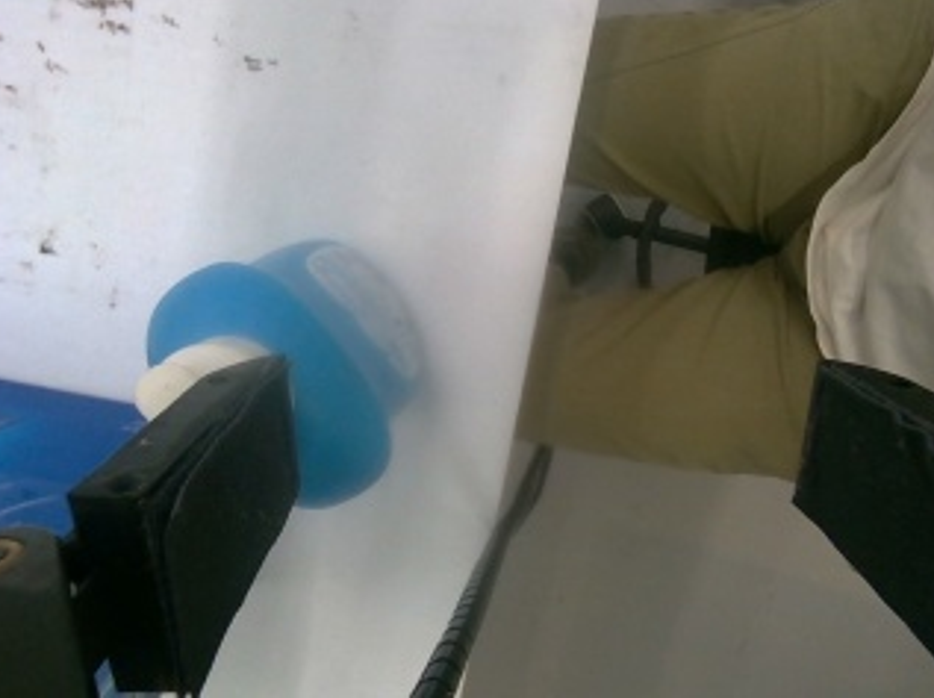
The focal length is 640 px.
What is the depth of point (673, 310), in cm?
51.0
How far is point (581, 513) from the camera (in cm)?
101.3
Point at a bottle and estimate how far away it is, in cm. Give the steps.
Position in the image: (307, 304)
Opposite edges: (174, 288), (389, 415)
Size in pixels = sqrt((389 - 174)^2 + (415 - 288)^2) = 250 px
Actual size: about 7.3 cm
Depth = focal length * actual size / size in pixels = 640 * 7.3 / 250 = 18.7 cm
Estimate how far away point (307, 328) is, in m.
0.18
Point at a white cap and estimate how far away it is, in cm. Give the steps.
Position in the image: (178, 366)
Opposite edges: (137, 400), (245, 339)
Size in pixels = sqrt((245 - 137)^2 + (400 - 339)^2) = 124 px
Actual size: about 2.9 cm
Depth = focal length * actual size / size in pixels = 640 * 2.9 / 124 = 15.0 cm
